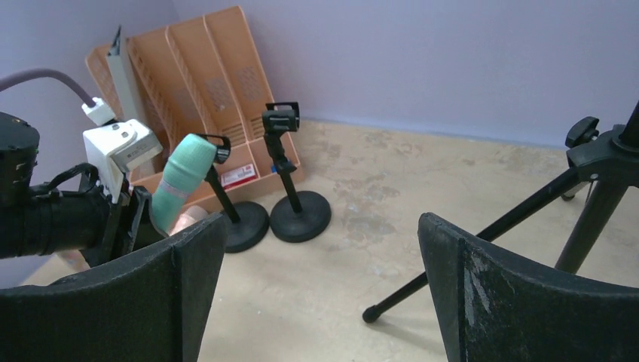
What is the distance between the camera and point (x=447, y=318), in meters? Answer in a sentence. Judging by eye, point (x=447, y=318) is 0.118 metres from the camera.
What is the distance between the camera and point (x=15, y=231), in meters? Answer in a sentence. Judging by eye, point (x=15, y=231) is 0.263 metres from the camera.
What is the distance between the camera and point (x=267, y=275), in meters? Answer in a sentence. Judging by eye, point (x=267, y=275) is 0.521 metres from the camera.
What is the distance between the camera and point (x=460, y=328), in meters? Answer in a sentence. Judging by eye, point (x=460, y=328) is 0.106 metres from the camera.
What is the distance between the camera and point (x=316, y=74), in meters? Answer in a sentence. Judging by eye, point (x=316, y=74) is 0.771 metres from the camera.
What is the distance between the camera and point (x=445, y=317), in meters? Answer in a sentence. Judging by eye, point (x=445, y=317) is 0.119 metres from the camera.
Estimate how far from the lens point (x=117, y=204) is. Give it in meters. Answer in a sentence. Along the camera's viewing axis, point (x=117, y=204) is 0.310 metres out.
